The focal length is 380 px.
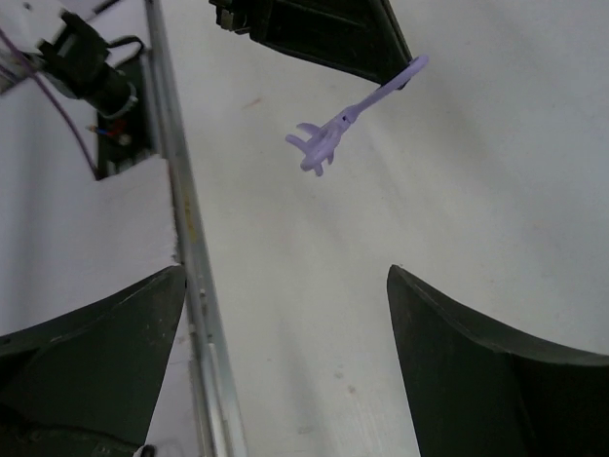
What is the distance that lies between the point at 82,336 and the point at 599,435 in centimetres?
9.2

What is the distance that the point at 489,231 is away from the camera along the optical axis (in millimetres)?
326

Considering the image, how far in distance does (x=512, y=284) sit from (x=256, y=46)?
17.47 inches

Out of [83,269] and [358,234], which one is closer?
[358,234]

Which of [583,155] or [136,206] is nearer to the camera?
[583,155]

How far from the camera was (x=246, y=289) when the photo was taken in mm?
390

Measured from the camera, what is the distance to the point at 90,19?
749mm

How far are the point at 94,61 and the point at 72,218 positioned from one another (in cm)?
21.5

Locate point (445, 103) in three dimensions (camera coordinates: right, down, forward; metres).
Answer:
(0.144, -0.127, 0.389)

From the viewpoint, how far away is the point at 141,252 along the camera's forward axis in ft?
1.51

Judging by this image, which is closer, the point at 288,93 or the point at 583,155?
the point at 583,155

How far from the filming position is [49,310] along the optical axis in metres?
0.48

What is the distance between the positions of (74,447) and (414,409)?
92mm

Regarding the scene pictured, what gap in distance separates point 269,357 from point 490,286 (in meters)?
0.20

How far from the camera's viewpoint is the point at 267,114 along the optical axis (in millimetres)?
475

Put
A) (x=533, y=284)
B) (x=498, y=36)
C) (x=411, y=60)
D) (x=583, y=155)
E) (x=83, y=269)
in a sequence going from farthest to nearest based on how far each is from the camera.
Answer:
(x=83, y=269) → (x=498, y=36) → (x=583, y=155) → (x=533, y=284) → (x=411, y=60)

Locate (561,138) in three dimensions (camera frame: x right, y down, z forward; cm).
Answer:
(22.6, -7.9, 33.3)

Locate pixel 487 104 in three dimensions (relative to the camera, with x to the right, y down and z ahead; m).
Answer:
(0.179, -0.121, 0.372)

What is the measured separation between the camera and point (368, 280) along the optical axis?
34.7 cm

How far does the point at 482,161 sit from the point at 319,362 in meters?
0.24

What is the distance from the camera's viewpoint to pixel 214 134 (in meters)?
0.49

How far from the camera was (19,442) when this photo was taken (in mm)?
66

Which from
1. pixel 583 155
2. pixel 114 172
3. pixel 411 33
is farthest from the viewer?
pixel 114 172
